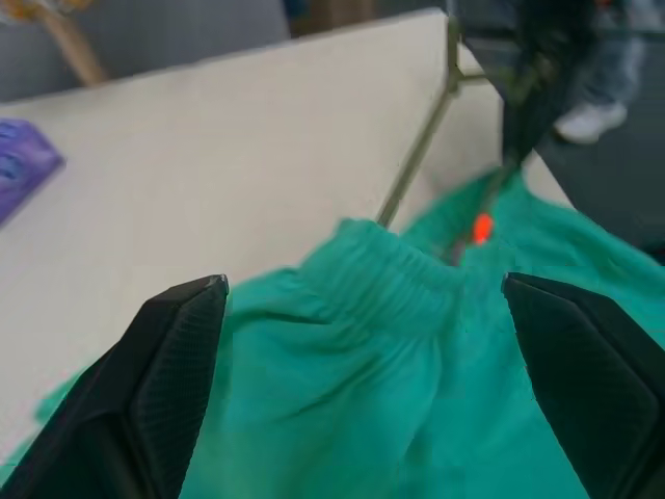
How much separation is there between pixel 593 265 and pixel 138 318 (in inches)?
11.42

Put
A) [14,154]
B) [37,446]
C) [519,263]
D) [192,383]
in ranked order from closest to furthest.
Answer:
[37,446] < [192,383] < [519,263] < [14,154]

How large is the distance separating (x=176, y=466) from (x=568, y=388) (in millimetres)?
73

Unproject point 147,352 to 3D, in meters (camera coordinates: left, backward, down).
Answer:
(0.030, -0.065, 0.016)

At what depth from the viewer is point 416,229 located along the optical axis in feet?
0.967

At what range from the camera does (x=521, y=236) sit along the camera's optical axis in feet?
0.942

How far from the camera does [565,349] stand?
0.254ft

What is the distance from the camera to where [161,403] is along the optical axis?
6.5cm

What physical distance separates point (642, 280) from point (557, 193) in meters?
0.091

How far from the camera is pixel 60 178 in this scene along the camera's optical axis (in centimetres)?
48.0

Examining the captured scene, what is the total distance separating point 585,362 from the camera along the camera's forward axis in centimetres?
7.2

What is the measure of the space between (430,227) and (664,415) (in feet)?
0.795

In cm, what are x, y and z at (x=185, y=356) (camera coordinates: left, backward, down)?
(2.7, -7.5, 1.9)

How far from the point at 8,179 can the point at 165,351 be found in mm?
504

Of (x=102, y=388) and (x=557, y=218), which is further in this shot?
(x=557, y=218)

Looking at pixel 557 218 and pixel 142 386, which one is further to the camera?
pixel 557 218

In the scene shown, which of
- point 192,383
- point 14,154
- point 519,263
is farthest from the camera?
point 14,154

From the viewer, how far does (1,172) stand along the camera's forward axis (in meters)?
0.433

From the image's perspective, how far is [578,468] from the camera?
0.241 ft

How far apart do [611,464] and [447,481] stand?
0.154 meters

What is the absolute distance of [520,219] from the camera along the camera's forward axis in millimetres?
292

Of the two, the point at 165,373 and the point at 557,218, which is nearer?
the point at 165,373

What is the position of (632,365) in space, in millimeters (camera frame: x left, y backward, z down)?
(-46, -62, 18)
